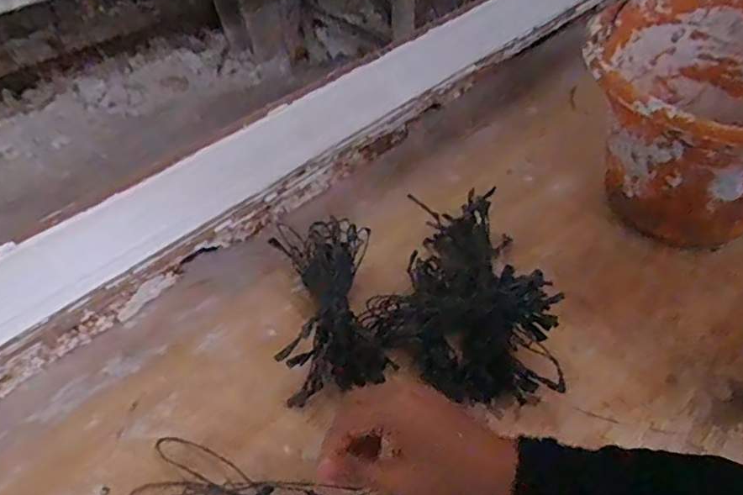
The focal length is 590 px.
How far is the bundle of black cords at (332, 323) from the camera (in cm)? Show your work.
Edges: (312, 223), (344, 391)
Actual size ≈ 14.7 cm
Apparent size = sqrt((344 - 312)^2 + (391 - 223)^2) = 171 px
Depth = focal length * actual size / apparent size = 590 * 14.7 / 171 = 50.7 cm
